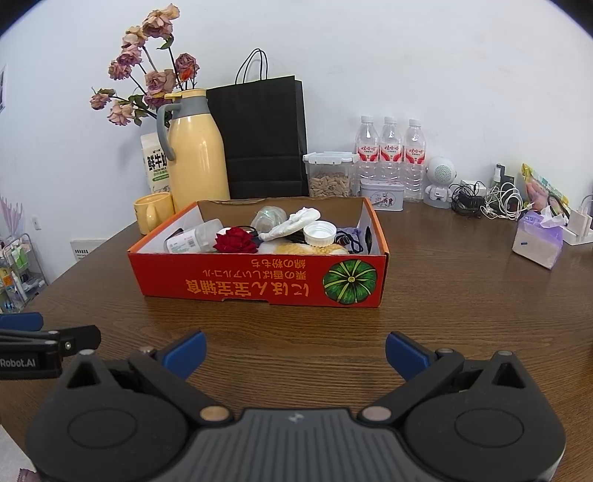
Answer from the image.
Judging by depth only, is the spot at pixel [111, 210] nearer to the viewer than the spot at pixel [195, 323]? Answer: No
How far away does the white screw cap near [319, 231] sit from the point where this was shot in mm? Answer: 332 millimeters
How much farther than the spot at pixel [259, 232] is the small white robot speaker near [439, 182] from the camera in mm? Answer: 184 millimeters
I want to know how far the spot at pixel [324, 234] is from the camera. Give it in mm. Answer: 330 millimeters
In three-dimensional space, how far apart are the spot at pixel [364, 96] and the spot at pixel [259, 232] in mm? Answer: 482 millimeters
